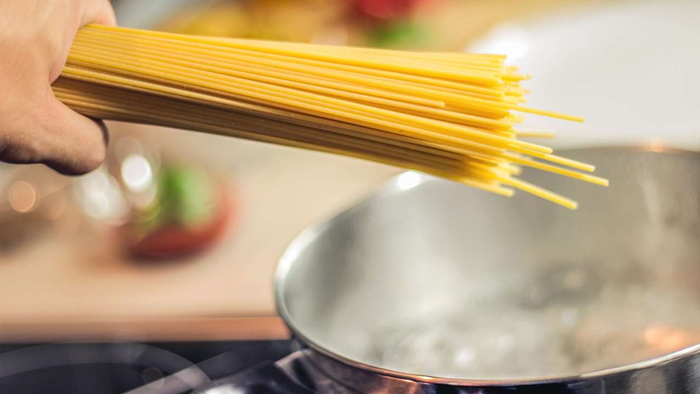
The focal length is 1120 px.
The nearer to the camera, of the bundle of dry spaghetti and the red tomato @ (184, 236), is the bundle of dry spaghetti.
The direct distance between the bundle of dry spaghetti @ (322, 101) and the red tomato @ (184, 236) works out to 38 cm.
